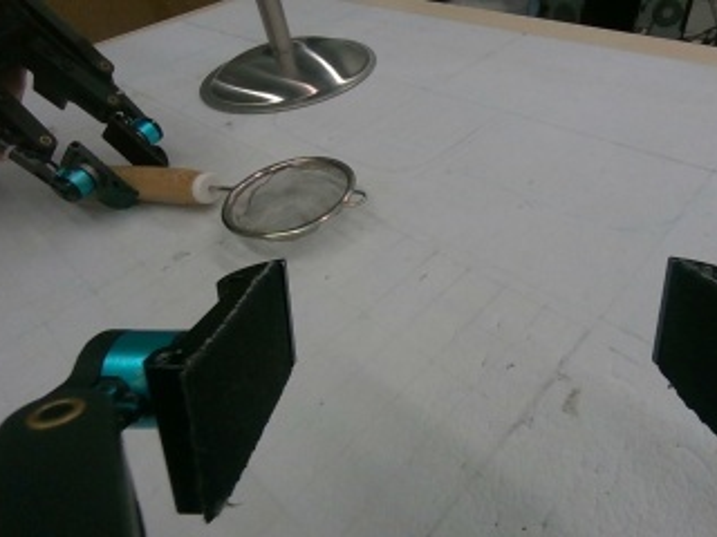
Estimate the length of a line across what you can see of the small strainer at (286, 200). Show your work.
Physical size: about 7.3 cm
Endpoints: (229, 229), (350, 169)
Apparent size = sqrt((350 - 229)^2 + (229 - 169)^2) = 135 px
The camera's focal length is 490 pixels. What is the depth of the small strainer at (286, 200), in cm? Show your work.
Depth = focal length * physical size / apparent size = 490 * 7.3 / 135 = 26.5 cm
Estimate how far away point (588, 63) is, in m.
0.363
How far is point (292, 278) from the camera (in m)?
0.226
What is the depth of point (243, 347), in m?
0.078
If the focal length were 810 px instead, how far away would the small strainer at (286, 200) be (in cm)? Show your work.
Depth = focal length * physical size / apparent size = 810 * 7.3 / 135 = 43.8 cm
